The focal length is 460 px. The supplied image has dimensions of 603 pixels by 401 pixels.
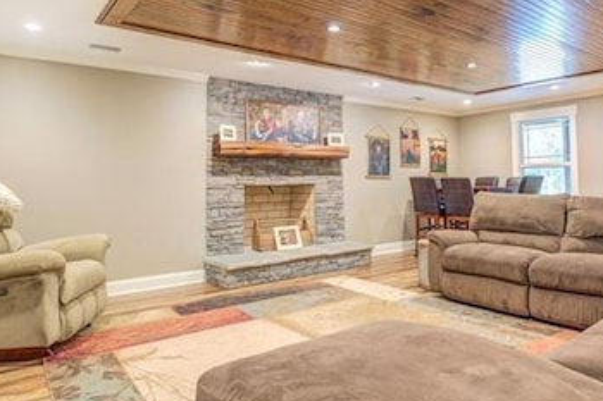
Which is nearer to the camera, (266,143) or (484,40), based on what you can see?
(484,40)

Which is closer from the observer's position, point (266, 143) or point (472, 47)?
point (472, 47)

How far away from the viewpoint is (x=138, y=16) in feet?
11.1

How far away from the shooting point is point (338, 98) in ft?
20.7

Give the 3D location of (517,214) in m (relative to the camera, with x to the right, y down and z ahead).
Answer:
(1.99, 0.12, 4.05)

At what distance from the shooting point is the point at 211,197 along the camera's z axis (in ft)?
17.7

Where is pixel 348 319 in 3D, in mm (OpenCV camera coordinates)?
(394, 905, 3671)

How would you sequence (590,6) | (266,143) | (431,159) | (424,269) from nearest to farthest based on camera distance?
(590,6) → (424,269) → (266,143) → (431,159)

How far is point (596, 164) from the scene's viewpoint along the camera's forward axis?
5968 millimetres

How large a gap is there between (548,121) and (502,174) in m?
1.09

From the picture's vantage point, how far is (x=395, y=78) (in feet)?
17.3

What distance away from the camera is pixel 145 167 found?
4.97m

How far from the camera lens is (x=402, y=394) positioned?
1216mm

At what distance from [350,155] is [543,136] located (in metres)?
3.07

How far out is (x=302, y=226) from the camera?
617cm

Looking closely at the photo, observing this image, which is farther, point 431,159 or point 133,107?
point 431,159

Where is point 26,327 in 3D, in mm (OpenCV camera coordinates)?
(-1617, 742, 3074)

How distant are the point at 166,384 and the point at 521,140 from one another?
630 centimetres

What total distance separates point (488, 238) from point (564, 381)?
3.20 meters

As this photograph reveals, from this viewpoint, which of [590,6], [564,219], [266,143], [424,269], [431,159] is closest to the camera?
[590,6]

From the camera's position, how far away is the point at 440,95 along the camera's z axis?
6315 mm

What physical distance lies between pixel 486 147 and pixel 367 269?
10.9 ft

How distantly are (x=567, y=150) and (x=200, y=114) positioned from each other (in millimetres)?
5149
